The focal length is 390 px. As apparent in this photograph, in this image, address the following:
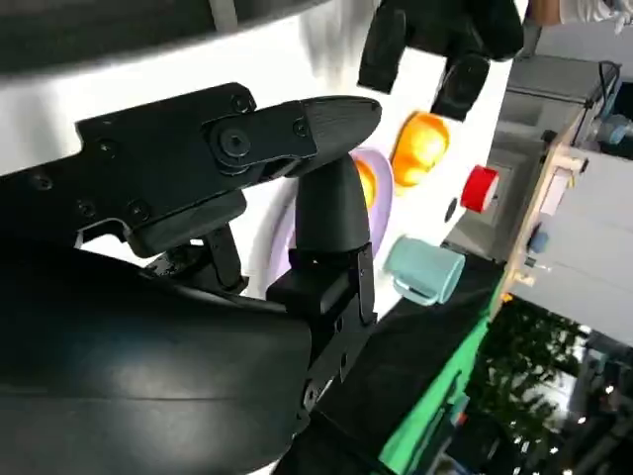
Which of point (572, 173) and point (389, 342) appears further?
point (572, 173)

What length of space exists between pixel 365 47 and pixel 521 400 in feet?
13.805

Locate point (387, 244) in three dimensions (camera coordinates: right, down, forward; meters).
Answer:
(0.103, 0.006, 0.571)

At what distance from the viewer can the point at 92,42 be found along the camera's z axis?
32.59 inches

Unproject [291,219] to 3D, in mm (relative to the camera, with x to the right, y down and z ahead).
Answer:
(-21, -18, 322)

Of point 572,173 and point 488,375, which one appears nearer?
point 572,173

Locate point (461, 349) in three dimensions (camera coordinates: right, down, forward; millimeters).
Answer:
(385, 291, 1030)

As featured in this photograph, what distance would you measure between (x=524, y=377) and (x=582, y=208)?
93.63 inches

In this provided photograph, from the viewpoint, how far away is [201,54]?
0.205 metres

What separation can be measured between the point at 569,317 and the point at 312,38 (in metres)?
2.604

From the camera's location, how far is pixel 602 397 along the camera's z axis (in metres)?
4.252

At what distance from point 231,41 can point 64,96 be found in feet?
0.309

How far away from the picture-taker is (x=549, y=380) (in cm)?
385.9

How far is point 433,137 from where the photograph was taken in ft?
1.480

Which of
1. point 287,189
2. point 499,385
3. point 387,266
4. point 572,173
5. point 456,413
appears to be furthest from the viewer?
point 499,385

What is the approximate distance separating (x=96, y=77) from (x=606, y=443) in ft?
18.325

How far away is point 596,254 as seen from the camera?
2.017 metres

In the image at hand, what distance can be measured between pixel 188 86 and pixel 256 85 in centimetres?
5.2

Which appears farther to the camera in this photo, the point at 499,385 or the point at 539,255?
the point at 499,385

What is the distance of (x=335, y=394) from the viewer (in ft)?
3.042

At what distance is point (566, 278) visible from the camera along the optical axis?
2.176m

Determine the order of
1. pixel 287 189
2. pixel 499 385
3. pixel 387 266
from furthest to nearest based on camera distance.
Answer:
pixel 499 385 > pixel 387 266 > pixel 287 189

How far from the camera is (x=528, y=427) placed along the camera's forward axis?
3.523 meters
